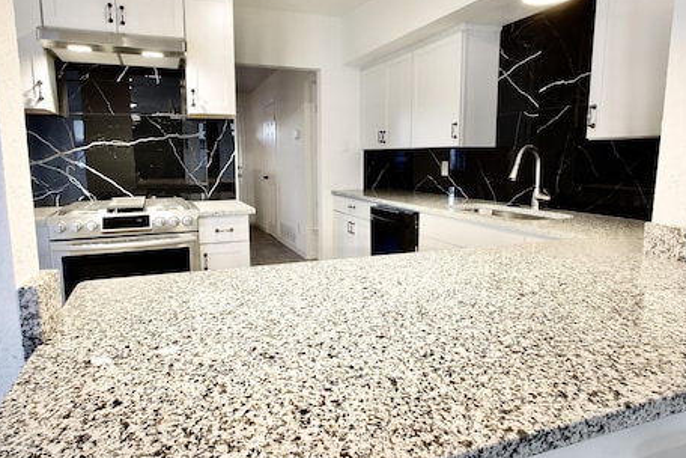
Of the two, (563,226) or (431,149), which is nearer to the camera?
(563,226)

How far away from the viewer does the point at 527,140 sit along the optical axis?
9.48 ft

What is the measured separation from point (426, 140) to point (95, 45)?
2.37 metres

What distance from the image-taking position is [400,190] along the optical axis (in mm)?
4216

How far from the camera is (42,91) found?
102 inches

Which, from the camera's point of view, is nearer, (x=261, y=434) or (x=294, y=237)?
(x=261, y=434)

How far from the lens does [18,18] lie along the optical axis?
249 centimetres

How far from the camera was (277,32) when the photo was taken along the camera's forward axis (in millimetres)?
3889

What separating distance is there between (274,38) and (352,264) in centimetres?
337

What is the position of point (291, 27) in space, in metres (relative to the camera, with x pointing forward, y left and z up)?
(3.93, 0.50, 1.93)

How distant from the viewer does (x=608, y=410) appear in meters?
0.50

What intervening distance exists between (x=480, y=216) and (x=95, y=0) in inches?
109

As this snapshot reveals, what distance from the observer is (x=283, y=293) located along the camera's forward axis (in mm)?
930

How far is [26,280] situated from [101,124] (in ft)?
9.26

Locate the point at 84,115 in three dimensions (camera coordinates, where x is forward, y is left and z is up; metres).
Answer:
(2.97, 1.89, 0.83)

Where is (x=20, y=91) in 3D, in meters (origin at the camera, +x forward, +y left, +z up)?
(0.70, 0.56, 0.24)

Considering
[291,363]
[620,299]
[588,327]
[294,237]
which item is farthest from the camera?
[294,237]

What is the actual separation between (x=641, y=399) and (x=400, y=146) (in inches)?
128

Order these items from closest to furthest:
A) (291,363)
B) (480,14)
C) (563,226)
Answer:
(291,363), (563,226), (480,14)

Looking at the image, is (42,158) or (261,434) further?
(42,158)

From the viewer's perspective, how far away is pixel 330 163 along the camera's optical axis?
14.0 ft

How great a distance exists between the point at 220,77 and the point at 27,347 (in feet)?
8.90

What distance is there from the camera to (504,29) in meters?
2.97
